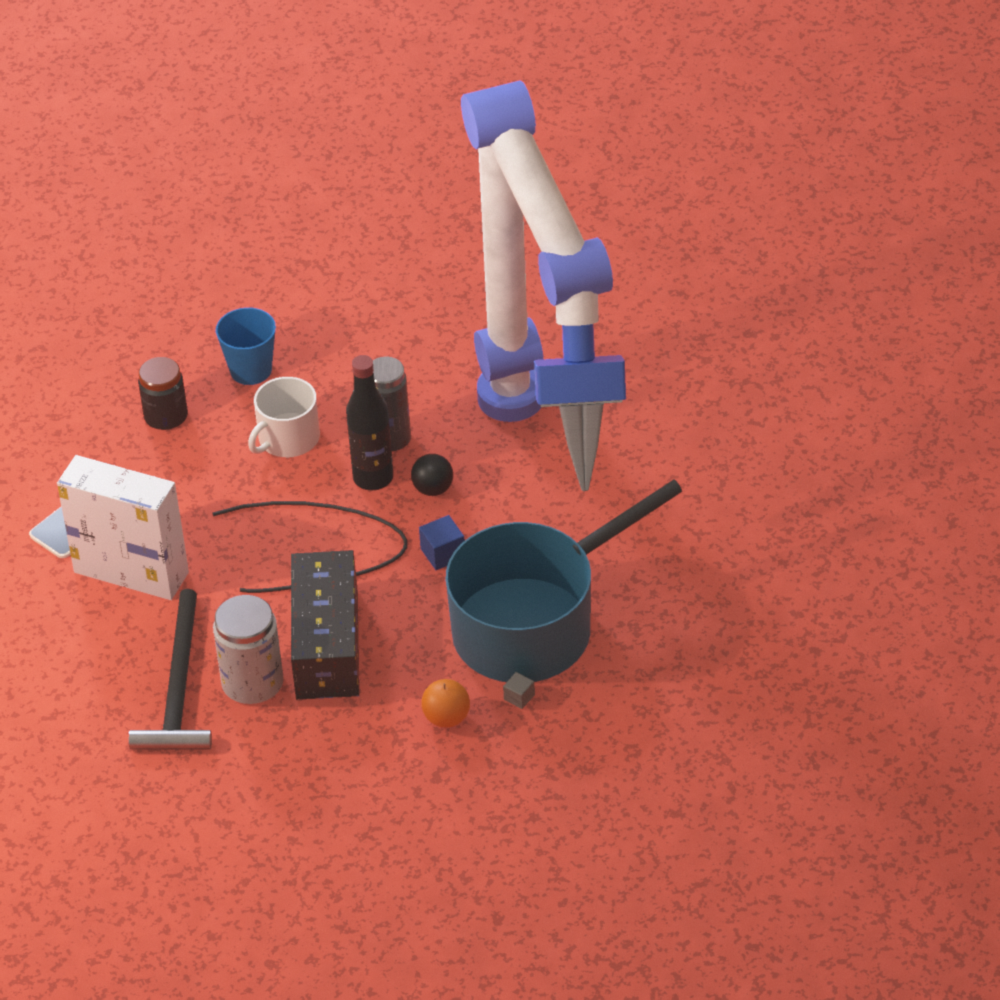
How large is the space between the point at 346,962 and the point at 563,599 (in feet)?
2.218

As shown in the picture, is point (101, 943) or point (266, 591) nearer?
point (101, 943)

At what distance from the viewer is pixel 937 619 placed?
478.5 centimetres

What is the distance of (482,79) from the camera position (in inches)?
221.61

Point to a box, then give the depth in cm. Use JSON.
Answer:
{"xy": [324, 625], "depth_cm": 470.7}

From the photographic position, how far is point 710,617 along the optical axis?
4804mm

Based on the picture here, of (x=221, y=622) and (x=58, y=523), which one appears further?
(x=58, y=523)

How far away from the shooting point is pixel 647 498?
4.777m

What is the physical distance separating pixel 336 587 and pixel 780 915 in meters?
0.784

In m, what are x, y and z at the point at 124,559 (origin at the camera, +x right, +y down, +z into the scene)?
(-0.528, 0.084, 4.838)

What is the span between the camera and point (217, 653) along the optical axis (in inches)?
184.44

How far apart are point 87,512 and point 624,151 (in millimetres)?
1189

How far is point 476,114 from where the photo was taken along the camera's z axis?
15.295 feet

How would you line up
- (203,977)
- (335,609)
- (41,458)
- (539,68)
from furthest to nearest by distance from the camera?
(539,68) > (41,458) > (335,609) > (203,977)

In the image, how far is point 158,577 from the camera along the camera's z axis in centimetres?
483.7

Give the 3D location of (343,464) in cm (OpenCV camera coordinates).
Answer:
(-22.9, -5.2, 503.6)

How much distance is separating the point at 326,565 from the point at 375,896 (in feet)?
1.715

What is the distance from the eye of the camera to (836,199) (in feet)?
17.695
